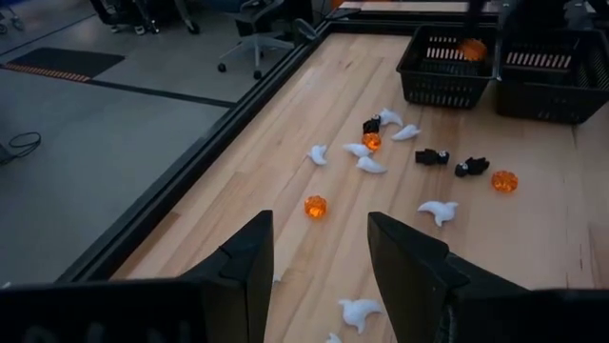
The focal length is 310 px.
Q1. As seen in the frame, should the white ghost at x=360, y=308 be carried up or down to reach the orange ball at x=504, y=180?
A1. Up

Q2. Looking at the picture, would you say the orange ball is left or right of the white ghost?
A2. Right

